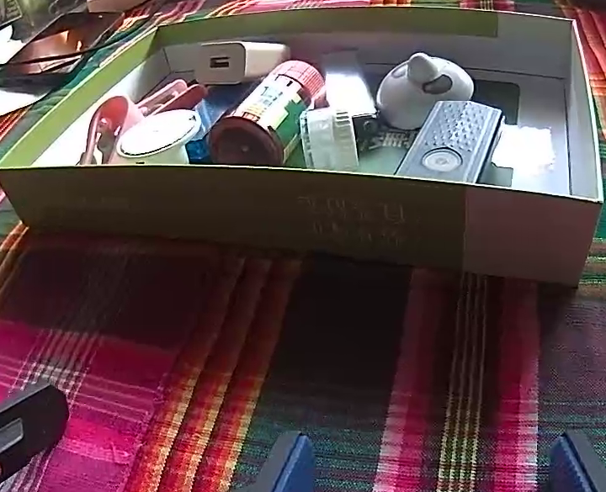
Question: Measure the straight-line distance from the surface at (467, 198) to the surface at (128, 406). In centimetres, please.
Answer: 11.6 centimetres

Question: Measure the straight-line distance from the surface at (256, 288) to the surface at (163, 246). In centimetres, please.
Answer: 4.8 centimetres

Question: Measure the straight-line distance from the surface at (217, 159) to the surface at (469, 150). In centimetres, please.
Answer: 9.4 centimetres

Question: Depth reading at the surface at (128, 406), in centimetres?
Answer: 14.7 centimetres

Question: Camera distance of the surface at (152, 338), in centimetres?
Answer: 16.4 centimetres

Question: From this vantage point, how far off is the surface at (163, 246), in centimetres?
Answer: 19.4 centimetres

